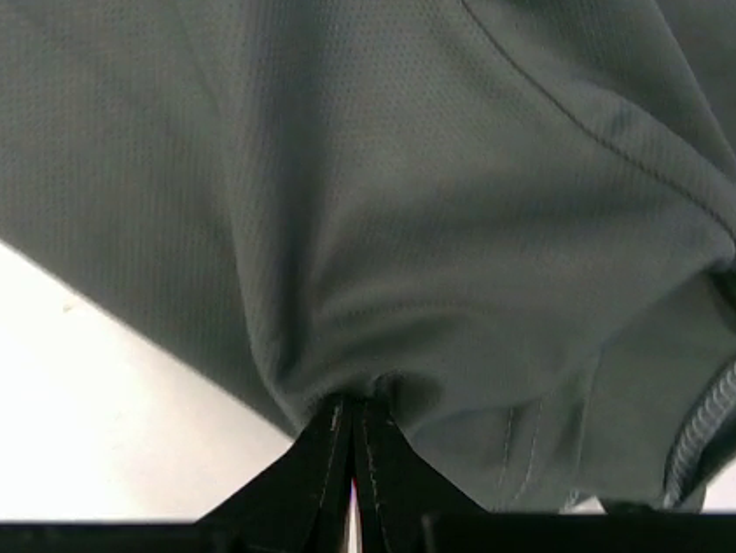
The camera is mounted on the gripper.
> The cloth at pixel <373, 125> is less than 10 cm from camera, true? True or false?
False
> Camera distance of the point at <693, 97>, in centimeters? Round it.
16
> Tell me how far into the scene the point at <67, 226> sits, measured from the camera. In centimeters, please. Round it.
15
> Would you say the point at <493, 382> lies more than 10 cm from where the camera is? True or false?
True
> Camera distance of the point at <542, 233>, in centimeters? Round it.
16
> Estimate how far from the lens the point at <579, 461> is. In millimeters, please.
196
